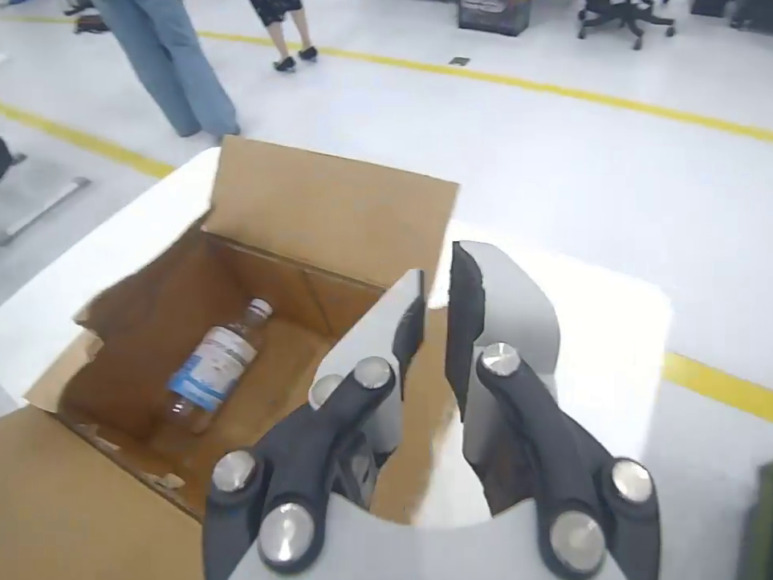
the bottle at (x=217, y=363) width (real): 64 mm
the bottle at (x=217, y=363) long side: 182 mm
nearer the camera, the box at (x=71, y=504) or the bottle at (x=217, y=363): the box
